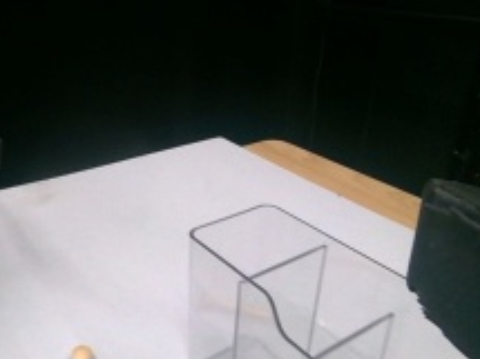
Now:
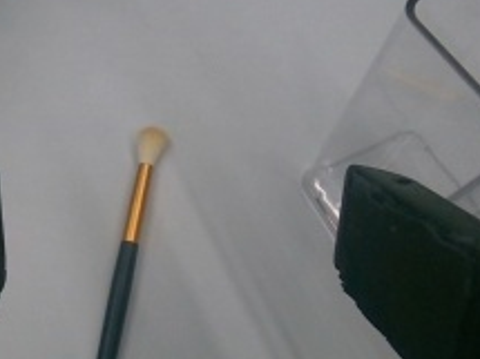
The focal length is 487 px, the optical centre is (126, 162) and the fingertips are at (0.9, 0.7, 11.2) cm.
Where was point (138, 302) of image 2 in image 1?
out of view
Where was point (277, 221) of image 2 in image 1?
out of view
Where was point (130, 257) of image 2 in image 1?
out of view
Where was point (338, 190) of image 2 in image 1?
out of view
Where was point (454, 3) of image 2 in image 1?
[219, 236]
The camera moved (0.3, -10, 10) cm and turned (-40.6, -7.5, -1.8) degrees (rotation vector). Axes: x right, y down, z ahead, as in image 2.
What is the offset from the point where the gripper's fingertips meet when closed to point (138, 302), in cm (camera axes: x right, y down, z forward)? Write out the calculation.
Same point in image 1: out of view, so can't triangulate
Depth ≈ 19.0 cm
Right of the camera = (x - centre x) · depth / focal length = (138 - 126) · 19.0 / 487 = 0.5 cm
Down from the camera = (y - centre y) · depth / focal length = (302 - 162) · 19.0 / 487 = 5.5 cm
From the fingertips = (right, down, depth) - fingertips = (0.5, 5.5, 19.0) - (0.9, 0.7, 11.2) = (-0.4, 4.8, 7.8) cm
Between the fingers? no
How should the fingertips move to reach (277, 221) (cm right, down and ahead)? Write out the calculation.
Same point in image 1: out of view, so can't triangulate
Depth ≈ 20.0 cm
Right of the camera = (x - centre x) · depth / focal length = (277 - 126) · 20.0 / 487 = 6.2 cm
Down from the camera = (y - centre y) · depth / focal length = (221 - 162) · 20.0 / 487 = 2.4 cm
From the fingertips = (right, down, depth) - fingertips = (6.2, 2.4, 20.0) - (0.9, 0.7, 11.2) = (5.3, 1.7, 8.8) cm
Between the fingers? no
